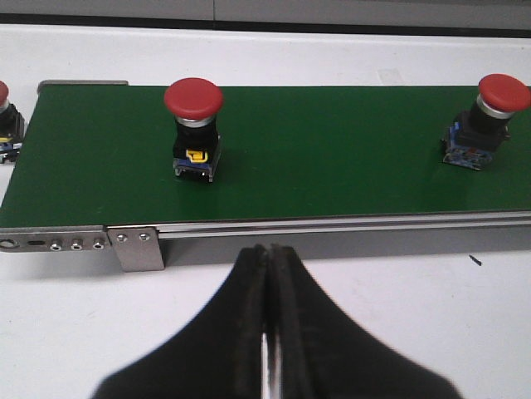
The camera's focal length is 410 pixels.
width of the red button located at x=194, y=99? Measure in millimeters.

My estimate is 38 mm.

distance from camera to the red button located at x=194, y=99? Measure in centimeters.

I'd estimate 27.2 cm.

